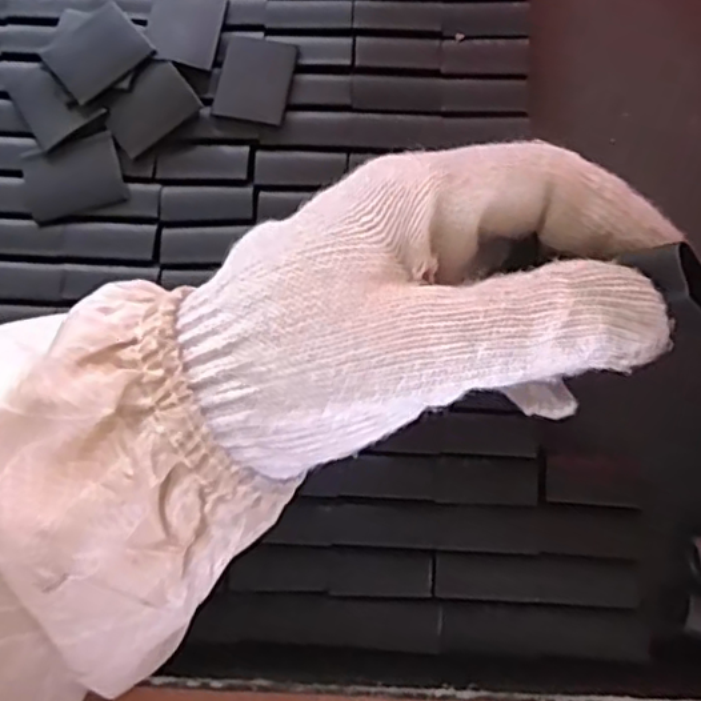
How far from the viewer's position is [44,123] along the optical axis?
0.275m

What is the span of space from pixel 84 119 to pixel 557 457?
20.1cm

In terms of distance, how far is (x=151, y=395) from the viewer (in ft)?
0.591

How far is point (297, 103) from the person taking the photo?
272 mm

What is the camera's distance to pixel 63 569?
0.178 m

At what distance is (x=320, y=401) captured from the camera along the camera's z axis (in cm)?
17.6

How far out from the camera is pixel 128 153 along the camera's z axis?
27.2 centimetres

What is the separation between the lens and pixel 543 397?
201 millimetres

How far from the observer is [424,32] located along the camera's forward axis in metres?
0.271

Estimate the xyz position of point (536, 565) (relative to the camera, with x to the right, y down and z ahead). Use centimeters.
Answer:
(6.1, 6.8, 25.8)

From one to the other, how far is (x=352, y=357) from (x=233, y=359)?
0.027 m

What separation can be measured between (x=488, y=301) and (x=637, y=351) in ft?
0.122

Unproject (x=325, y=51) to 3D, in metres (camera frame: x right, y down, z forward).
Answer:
(-0.009, -0.111, 0.273)

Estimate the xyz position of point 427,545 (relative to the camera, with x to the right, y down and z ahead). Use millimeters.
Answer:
(26, 61, 261)

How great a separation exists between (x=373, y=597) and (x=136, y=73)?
0.641 ft

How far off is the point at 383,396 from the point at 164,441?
0.050 meters

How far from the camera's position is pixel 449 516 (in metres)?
0.261

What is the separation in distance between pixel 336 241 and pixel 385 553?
4.85 inches
